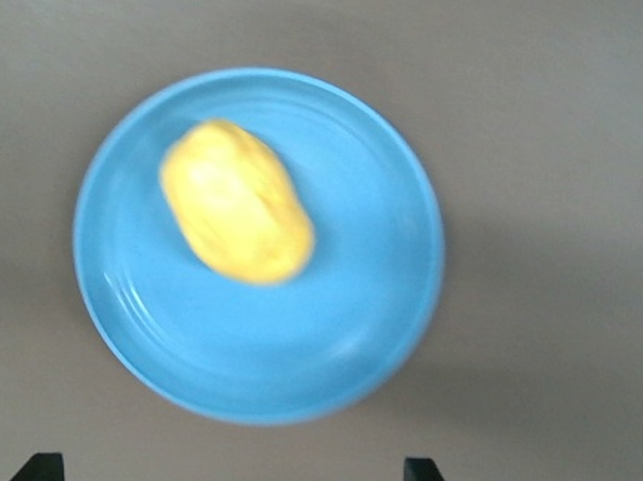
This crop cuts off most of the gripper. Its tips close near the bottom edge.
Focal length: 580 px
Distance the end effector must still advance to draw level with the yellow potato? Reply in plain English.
Depth-wise, along the approach, the yellow potato lies in front of the fingers by 0.125 m.

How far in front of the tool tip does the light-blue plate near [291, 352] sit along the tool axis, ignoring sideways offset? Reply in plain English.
The light-blue plate lies ahead of the gripper tips, along the gripper axis, by 0.178 m.

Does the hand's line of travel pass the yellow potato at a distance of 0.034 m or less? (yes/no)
No.

